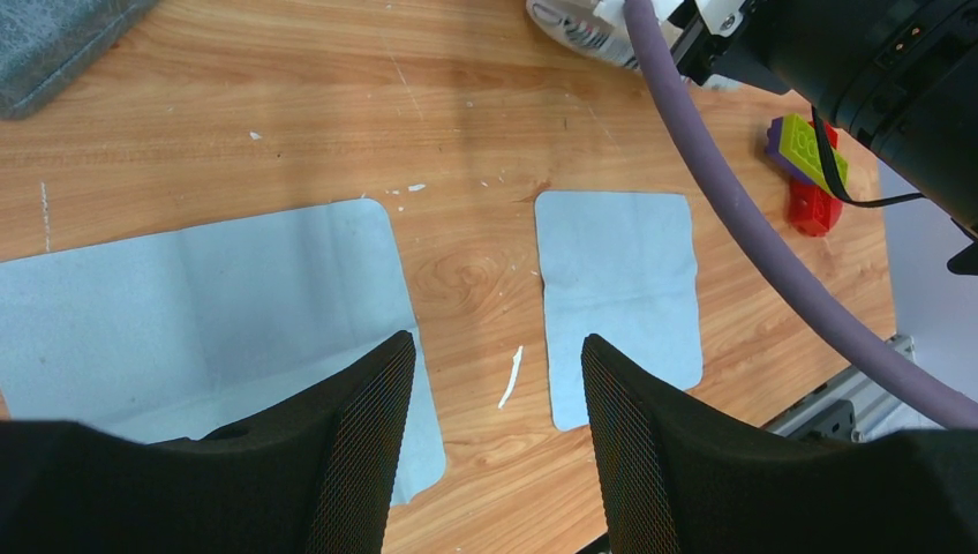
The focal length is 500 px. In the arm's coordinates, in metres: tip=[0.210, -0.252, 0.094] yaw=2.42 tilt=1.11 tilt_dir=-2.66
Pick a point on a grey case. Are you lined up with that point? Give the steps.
Grey case: pixel (59, 34)
Going straight down, the gripper lands at: (384, 340)
Gap right in the image ~ -0.112 m
Gap up in the image ~ 0.082 m
Image right, in the arm's axes = (cos(yaw), sin(yaw)) = (cos(2.42), sin(2.42)) = (-0.751, 0.661)
Image up, in the arm's axes = (-sin(yaw), cos(yaw)) = (-0.661, -0.751)
Move = gap right * image right + gap up * image up = -0.112 * (-0.751, 0.661) + 0.082 * (-0.661, -0.751) = (0.030, -0.136) m
New position = tip + move = (0.210, -0.252) + (0.030, -0.136) = (0.240, -0.388) m
Length of the move = sqrt(0.030**2 + (-0.136)**2) = 0.139 m
Lined up (within 0.02 m)? 0.139 >= 0.02, so no
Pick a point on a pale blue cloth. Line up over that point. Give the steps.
Pale blue cloth: pixel (612, 236)
Going straight down, the gripper lands at: (384, 340)
Gap right in the image ~ 0.145 m
Gap up in the image ~ 0.066 m
Image right, in the arm's axes = (cos(yaw), sin(yaw)) = (cos(2.42), sin(2.42)) = (-0.751, 0.661)
Image up, in the arm's axes = (-sin(yaw), cos(yaw)) = (-0.661, -0.751)
Move = gap right * image right + gap up * image up = 0.145 * (-0.751, 0.661) + 0.066 * (-0.661, -0.751) = (-0.153, 0.046) m
New position = tip + move = (0.210, -0.252) + (-0.153, 0.046) = (0.057, -0.206) m
Length of the move = sqrt((-0.153)**2 + 0.046**2) = 0.160 m
Lined up before the move (within 0.02 m)? 0.160 >= 0.02, so no
